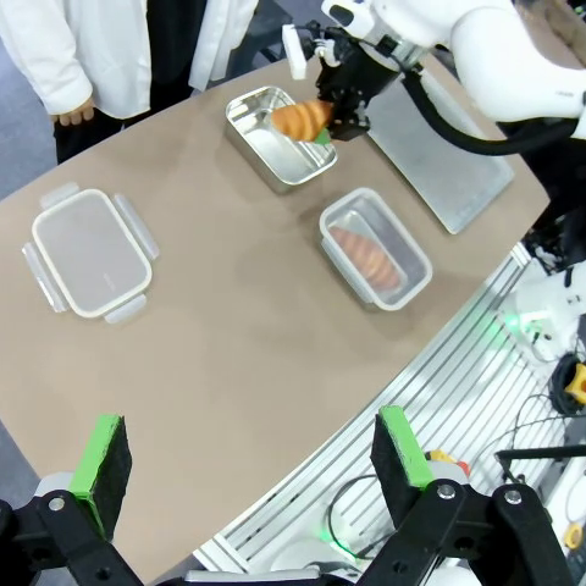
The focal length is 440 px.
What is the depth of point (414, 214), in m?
0.78
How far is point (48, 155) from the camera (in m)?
1.61
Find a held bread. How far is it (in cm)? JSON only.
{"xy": [299, 120], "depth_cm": 56.5}
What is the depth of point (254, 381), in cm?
63.3
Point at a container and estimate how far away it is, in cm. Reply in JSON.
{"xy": [277, 149], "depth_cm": 74.5}
